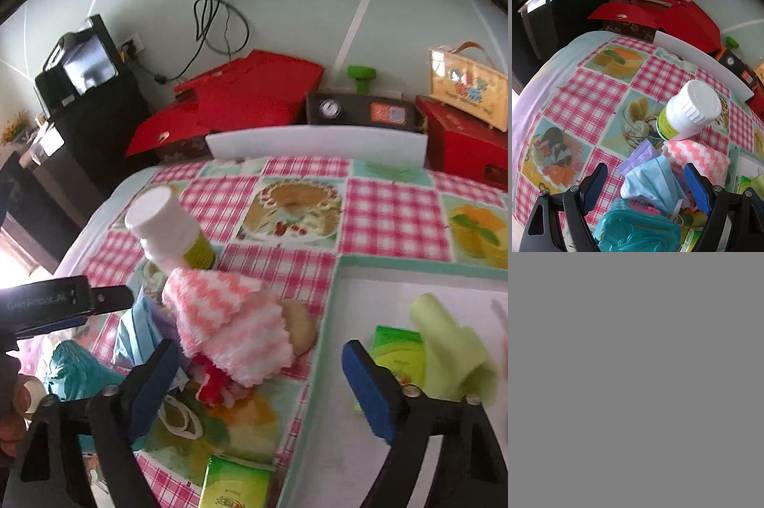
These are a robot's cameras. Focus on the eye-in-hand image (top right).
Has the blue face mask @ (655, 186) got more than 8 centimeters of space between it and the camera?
Yes
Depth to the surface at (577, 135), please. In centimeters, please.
~16.9 centimeters
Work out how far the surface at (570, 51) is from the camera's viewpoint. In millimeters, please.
~234 millimeters
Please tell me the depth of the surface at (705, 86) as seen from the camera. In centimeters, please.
~11.3 centimeters
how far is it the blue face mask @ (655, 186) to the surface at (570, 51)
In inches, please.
~14.1 inches
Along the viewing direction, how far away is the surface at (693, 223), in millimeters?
~140 millimeters
